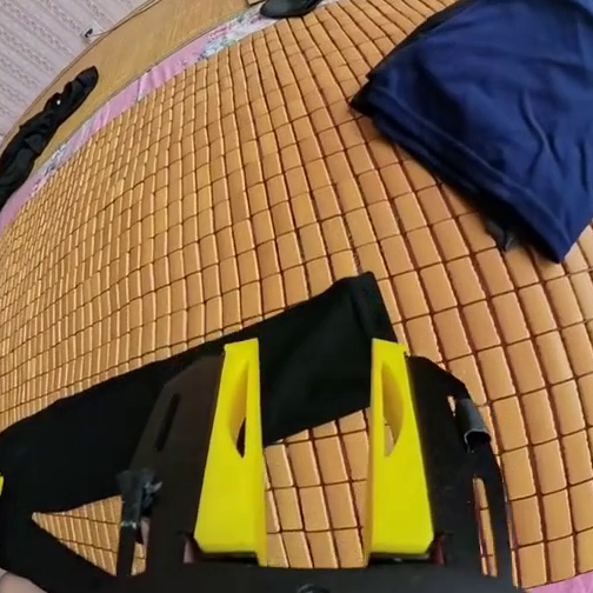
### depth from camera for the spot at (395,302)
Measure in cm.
Around 29.2 cm

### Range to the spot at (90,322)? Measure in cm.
Around 48.0 cm

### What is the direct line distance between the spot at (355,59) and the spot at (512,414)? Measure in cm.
Around 50.0 cm

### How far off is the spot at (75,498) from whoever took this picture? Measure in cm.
Around 38.5 cm

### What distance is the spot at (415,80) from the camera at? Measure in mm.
Around 315 mm

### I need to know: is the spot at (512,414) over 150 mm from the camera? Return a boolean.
True

